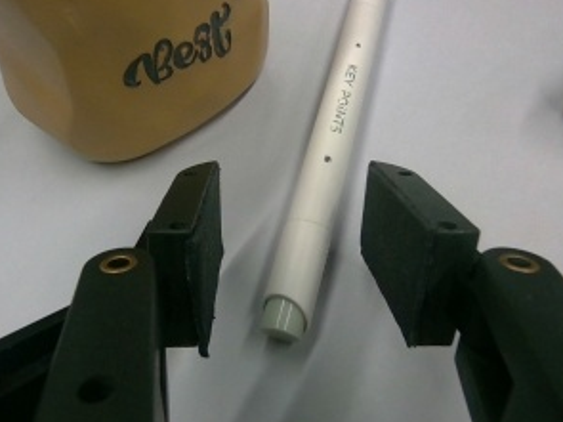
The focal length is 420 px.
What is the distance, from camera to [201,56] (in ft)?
0.367

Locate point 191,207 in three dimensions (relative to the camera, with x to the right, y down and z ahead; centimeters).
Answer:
(-1.8, -0.1, 8.1)

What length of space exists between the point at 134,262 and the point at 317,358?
52 millimetres

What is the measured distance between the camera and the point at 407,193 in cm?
8.5

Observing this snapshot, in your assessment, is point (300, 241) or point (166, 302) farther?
point (300, 241)

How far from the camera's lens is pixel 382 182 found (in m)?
0.091

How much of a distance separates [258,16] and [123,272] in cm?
9.3

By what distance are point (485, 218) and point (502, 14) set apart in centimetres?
9.1

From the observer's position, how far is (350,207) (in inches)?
4.74

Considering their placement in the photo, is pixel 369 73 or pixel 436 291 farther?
pixel 369 73

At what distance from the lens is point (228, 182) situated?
0.416ft

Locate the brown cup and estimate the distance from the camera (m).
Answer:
(125,63), 0.101 m

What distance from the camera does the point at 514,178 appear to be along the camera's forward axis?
123mm

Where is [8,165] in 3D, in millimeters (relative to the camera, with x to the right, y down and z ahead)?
(-92, -15, 135)

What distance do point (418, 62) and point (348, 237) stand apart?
7.5 centimetres

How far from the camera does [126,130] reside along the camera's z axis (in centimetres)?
11.6

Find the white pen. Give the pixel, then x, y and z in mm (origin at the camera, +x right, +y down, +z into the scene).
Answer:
(327, 167), at (13, -12, 118)

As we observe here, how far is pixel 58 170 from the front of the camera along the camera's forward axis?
0.434 feet
